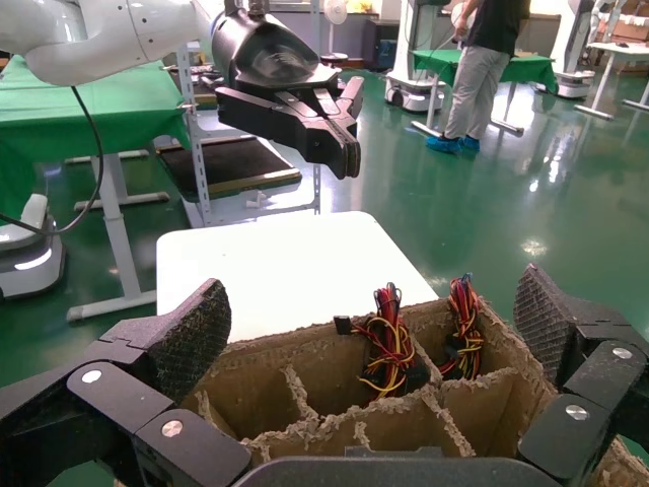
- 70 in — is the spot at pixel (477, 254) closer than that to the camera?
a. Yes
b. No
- b
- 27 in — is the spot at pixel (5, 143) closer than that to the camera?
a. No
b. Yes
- a
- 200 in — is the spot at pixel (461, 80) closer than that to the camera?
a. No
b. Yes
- b
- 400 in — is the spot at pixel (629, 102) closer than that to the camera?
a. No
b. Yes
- b
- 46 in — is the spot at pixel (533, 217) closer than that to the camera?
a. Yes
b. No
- b
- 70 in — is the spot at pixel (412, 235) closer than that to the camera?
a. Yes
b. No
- b
